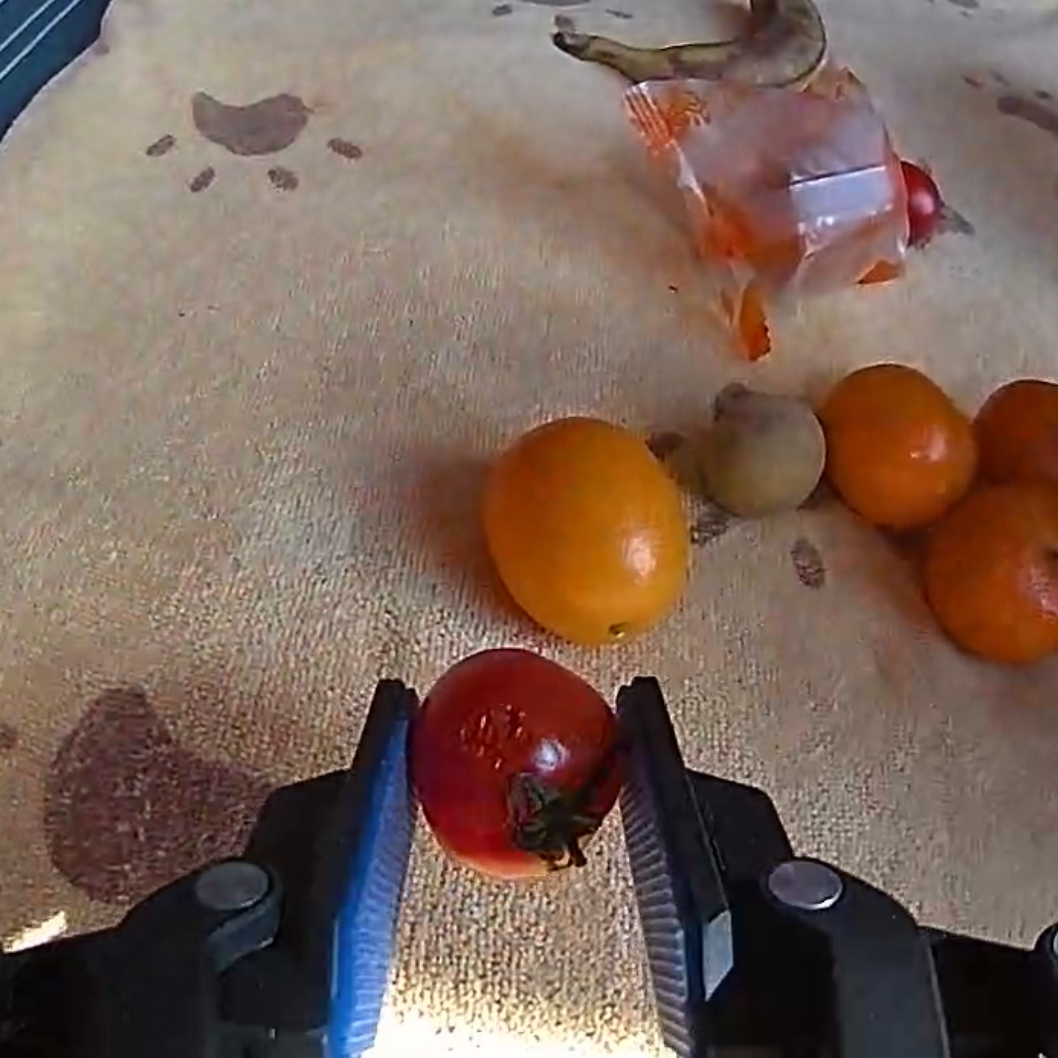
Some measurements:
[request] Would the gripper, opening to 0.023 m, be too small for the large orange near [583, 530]? Write 1 for yes and 0 for no.
[reply] 1
[request] To place the large orange near [583, 530] at the yellow paw-print cloth near [161, 408], which direction across the image would it travel, left or right?
[reply] Left
[request] With respect to the red tomato near [512, 774], does the yellow paw-print cloth near [161, 408] appear down or up in the frame?
[reply] Up
[request] What horizontal direction, left or right, takes the yellow paw-print cloth near [161, 408] to the red tomato near [512, 774] in this picture?
[reply] Right
